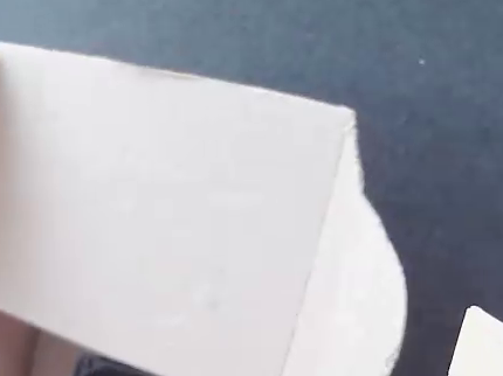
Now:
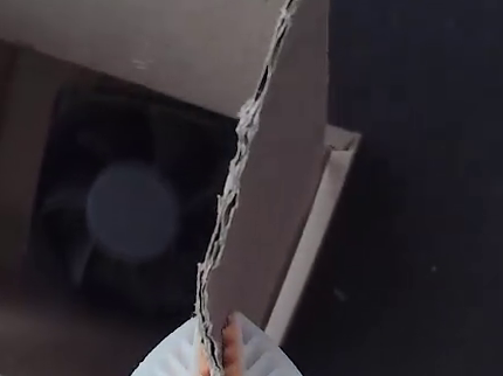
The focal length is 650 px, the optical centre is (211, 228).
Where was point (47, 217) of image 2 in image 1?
out of view
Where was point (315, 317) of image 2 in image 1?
out of view
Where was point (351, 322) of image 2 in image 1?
out of view
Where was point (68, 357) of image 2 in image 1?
out of view
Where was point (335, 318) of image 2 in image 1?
out of view
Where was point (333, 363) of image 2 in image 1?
out of view
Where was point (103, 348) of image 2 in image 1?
out of view
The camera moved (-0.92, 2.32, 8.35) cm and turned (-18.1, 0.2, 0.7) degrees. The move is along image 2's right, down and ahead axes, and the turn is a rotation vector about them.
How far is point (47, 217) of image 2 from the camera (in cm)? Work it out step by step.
Same point in image 1: out of view, so can't triangulate
Estimated depth ≈ 29.1 cm
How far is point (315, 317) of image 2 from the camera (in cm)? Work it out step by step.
Same point in image 1: out of view, so can't triangulate
Estimated depth ≈ 28.6 cm
